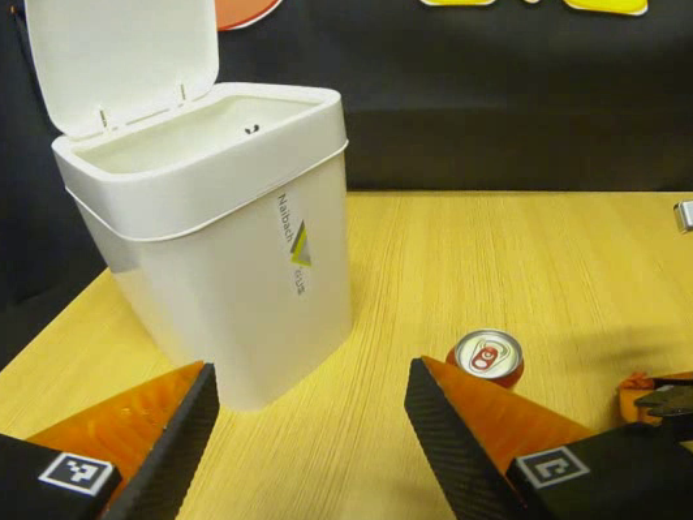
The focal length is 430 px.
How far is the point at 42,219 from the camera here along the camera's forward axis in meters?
0.689

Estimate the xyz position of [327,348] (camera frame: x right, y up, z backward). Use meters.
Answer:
(-0.018, -0.103, -0.416)

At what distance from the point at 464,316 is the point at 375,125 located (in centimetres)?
32.8

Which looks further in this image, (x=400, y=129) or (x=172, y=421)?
(x=400, y=129)

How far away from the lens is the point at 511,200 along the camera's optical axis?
0.651 meters

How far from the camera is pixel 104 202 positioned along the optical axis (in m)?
0.210

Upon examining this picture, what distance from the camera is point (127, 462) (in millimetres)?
81

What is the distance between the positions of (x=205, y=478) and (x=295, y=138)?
0.328 meters

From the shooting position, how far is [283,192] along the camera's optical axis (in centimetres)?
26.8

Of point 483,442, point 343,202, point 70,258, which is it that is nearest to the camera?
point 483,442

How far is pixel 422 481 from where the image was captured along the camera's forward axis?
0.972 ft

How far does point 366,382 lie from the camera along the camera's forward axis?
39.6 centimetres

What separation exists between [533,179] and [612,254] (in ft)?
0.685

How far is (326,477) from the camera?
309mm

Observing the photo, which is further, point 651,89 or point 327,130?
point 651,89

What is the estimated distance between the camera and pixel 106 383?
392 mm

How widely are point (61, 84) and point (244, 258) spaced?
0.232 m

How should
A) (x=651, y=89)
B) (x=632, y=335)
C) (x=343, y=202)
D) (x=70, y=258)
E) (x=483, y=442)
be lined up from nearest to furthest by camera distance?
1. (x=483, y=442)
2. (x=343, y=202)
3. (x=632, y=335)
4. (x=651, y=89)
5. (x=70, y=258)

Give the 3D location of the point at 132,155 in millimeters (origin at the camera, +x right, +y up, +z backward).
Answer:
(-195, 102, -331)

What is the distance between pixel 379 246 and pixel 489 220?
0.180 m

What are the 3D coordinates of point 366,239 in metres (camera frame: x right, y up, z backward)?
(0.030, 0.034, -0.606)

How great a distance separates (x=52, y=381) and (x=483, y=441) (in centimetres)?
48.8

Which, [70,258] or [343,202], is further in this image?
[70,258]
